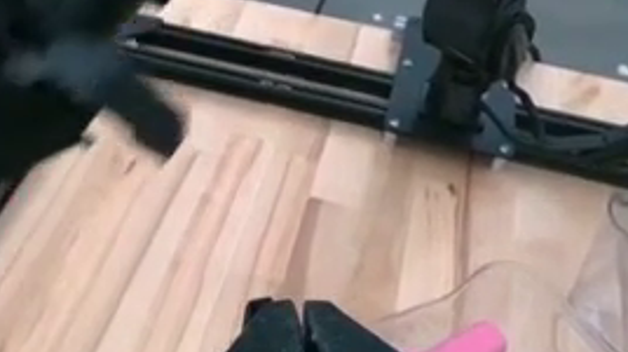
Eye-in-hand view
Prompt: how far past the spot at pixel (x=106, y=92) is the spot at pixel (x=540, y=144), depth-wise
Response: About 49.8 cm

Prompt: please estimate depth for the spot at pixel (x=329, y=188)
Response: About 71.0 cm

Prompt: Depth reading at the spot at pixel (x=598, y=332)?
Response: About 63.5 cm

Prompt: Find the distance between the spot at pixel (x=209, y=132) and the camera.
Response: About 74.1 cm

